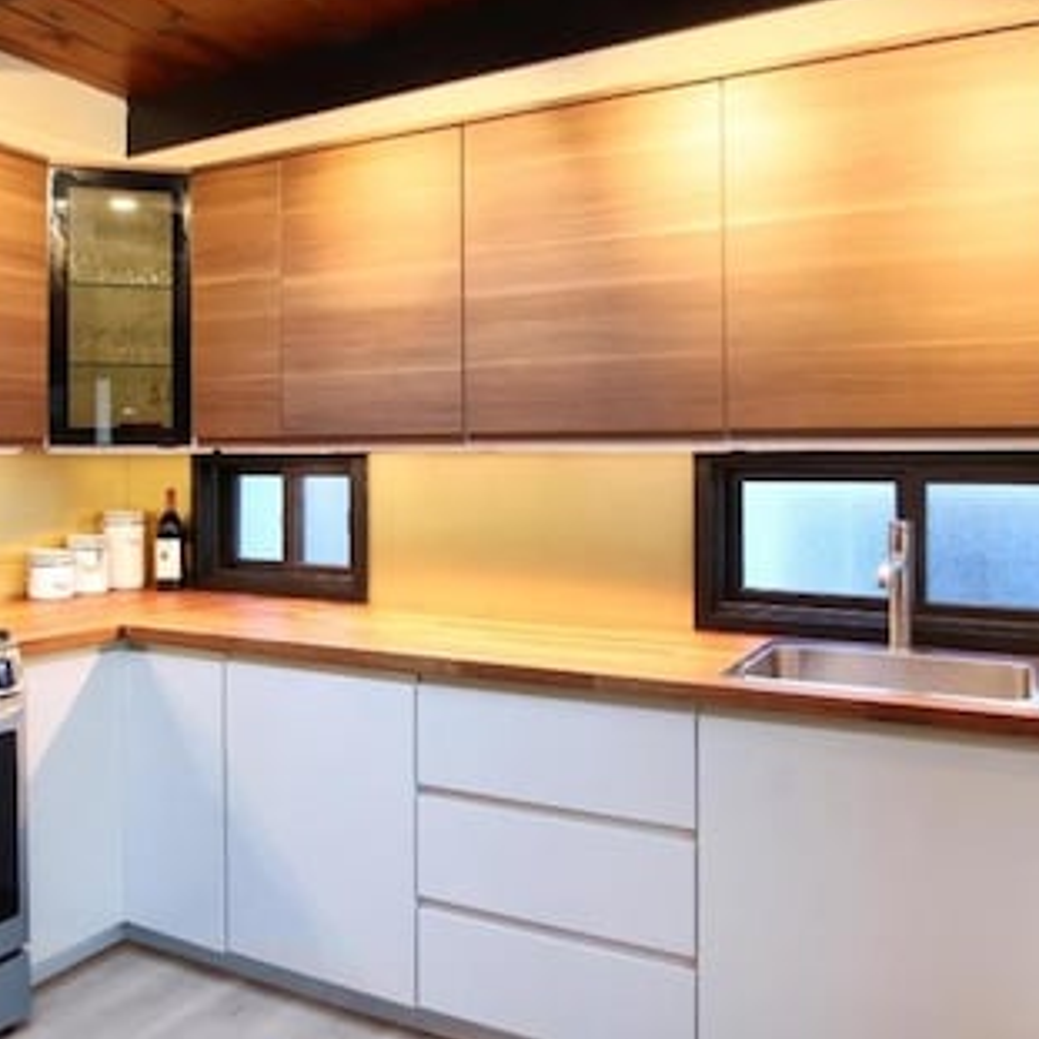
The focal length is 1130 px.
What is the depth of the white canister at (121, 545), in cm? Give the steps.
Opposite edges: (122, 510), (125, 590)
True size ≈ 25.0 cm
Size in the image = sqrt((125 - 122)^2 + (590 - 510)^2) = 80 px
Distance = focal length * true size / size in the image = 1130 * 25.0 / 80 = 353.1 cm
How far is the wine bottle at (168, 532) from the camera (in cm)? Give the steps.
Opposite edges: (170, 487), (170, 588)
True size ≈ 32.1 cm
Size in the image = 588 - 487 = 101 px
Distance = focal length * true size / size in the image = 1130 * 32.1 / 101 = 359.1 cm
